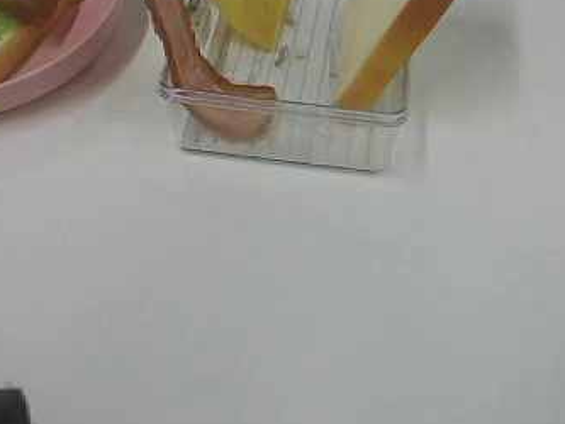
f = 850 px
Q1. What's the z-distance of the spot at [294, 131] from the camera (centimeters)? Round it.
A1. Roughly 46 centimeters.

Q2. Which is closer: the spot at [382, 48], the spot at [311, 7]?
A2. Pretty sure it's the spot at [382, 48].

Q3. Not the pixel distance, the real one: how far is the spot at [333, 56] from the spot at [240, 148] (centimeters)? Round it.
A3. roughly 10 centimeters

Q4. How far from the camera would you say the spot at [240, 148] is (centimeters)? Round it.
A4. 48 centimeters, roughly.

